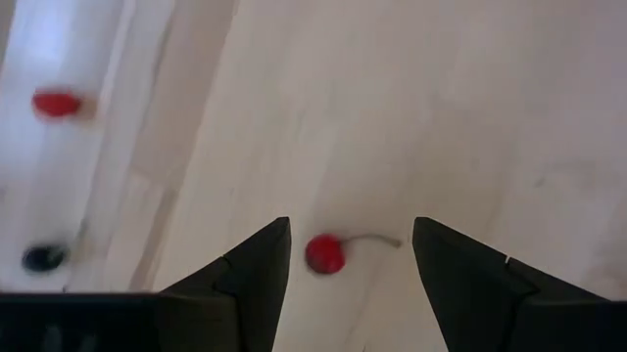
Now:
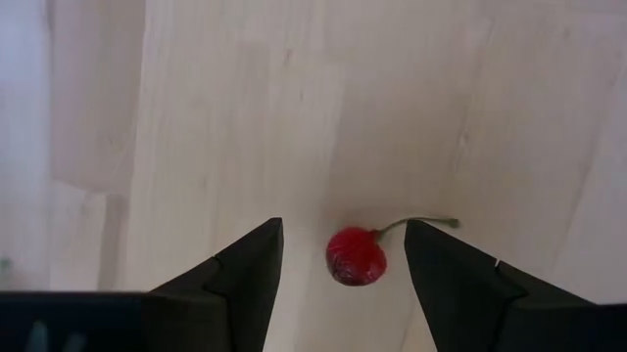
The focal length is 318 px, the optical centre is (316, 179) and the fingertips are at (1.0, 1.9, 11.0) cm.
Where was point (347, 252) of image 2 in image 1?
[319, 252]
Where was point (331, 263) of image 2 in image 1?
[308, 255]
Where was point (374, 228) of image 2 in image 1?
[342, 237]
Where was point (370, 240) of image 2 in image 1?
[337, 245]
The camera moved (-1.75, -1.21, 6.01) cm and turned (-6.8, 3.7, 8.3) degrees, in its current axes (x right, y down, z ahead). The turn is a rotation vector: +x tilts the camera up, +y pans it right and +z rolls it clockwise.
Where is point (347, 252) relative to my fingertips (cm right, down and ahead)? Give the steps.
In image 1: (319, 252)
Lens distortion: small
Without the rotation = (319, 252) rotated by (6.8, -3.7, -8.3) degrees = (306, 214)
Shift in x = 306 − 347 = -41 px
Pixels from centre = 306 − 316 = -10 px
Depth = (focal length × move right − pixels from centre × move ahead) ÷ shift = (318 × (-1.75) − (-10) × 6.01) ÷ (-41) = (-556.5 − (-60.1)) ÷ (-41) = -496.4 ÷ (-41) = 12.1 cm
Right of the camera = (x − centre x) × depth ÷ focal length = (347 − 316) × 12.1 ÷ 318 = 1.2 cm
Down from the camera = (y − centre y) × depth ÷ focal length = (252 − 179) × 12.1 ÷ 318 = 2.8 cm
From the fingertips = (right, down, depth) − fingertips = (1.2, 2.8, 12.1) − (1.0, 1.9, 11.0) = (0.2, 0.9, 1.1) cm
Would closing now pinch that exact spot? maybe
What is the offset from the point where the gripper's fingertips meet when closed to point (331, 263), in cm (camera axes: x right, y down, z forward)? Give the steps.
In image 1: (308, 255)
Lens distortion: small
Without the rotation = (308, 255) rotated by (6.8, -3.7, -8.3) degrees = (296, 218)
Shift in y = 218 − 263 = -45 px
Pixels from centre = 218 − 179 = 39 px
Depth = (focal length × move down − pixels from centre × move ahead) ÷ shift = (318 × (-1.21) − 39 × 6.01) ÷ (-45) = (-384.78 − 234.39) ÷ (-45) = -619.17 ÷ (-45) = 13.8 cm
Right of the camera = (x − centre x) × depth ÷ focal length = (331 − 316) × 13.8 ÷ 318 = 0.7 cm
Down from the camera = (y − centre y) × depth ÷ focal length = (263 − 179) × 13.8 ÷ 318 = 3.6 cm
From the fingertips = (right, down, depth) − fingertips = (0.7, 3.6, 13.8) − (1.0, 1.9, 11.0) = (-0.3, 1.7, 2.8) cm
Would closing now pinch that exact spot? no
